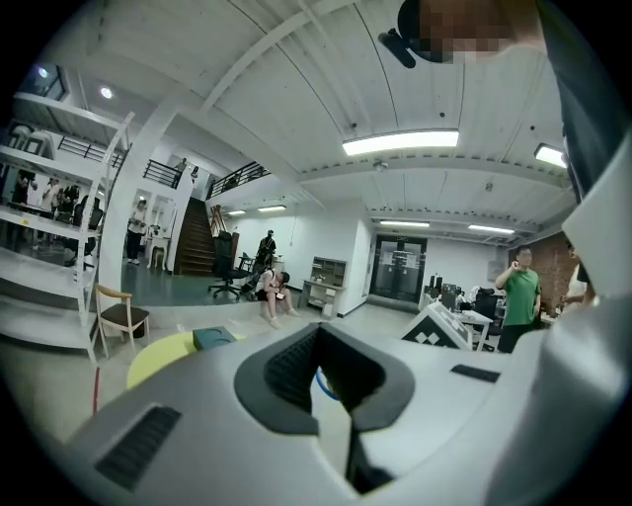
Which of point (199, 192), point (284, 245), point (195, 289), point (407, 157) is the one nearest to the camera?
point (407, 157)

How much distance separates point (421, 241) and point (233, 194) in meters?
6.012

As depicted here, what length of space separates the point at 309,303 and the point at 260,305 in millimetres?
1345

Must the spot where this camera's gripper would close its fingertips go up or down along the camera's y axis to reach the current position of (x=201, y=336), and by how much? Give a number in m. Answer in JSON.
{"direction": "down", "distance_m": 0.279}

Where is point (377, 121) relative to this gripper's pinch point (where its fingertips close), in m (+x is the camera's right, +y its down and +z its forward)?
(0.647, -1.459, 1.116)

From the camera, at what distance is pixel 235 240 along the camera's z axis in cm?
347.0

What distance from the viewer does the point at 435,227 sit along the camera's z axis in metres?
3.405

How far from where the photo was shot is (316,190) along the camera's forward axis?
10.358ft

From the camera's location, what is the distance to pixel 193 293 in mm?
1836

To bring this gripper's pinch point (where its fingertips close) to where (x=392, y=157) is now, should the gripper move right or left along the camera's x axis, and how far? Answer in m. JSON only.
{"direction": "right", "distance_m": 1.041}

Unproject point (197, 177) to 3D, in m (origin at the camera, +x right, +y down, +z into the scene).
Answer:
(-4.718, -2.965, 4.633)

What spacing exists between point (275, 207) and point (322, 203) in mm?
1302

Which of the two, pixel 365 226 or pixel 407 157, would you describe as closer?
pixel 407 157

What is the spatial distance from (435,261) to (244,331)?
5215mm

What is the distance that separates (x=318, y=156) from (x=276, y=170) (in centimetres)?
72.2

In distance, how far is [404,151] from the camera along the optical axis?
155.9cm

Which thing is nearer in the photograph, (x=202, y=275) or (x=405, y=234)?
(x=202, y=275)

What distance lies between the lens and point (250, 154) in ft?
5.945

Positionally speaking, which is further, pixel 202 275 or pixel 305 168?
pixel 202 275

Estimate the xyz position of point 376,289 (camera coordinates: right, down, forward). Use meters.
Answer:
(2.008, 1.249, 4.703)

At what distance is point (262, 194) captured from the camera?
3.621 m

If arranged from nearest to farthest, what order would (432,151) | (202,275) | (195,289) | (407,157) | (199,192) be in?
(432,151) → (407,157) → (195,289) → (202,275) → (199,192)

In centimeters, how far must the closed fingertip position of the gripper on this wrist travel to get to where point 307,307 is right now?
339.5

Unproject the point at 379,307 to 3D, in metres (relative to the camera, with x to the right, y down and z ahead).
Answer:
(1.929, 1.720, 4.204)

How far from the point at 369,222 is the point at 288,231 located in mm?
2300

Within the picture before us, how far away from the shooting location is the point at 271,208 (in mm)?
3935

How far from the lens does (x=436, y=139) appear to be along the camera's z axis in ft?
2.931
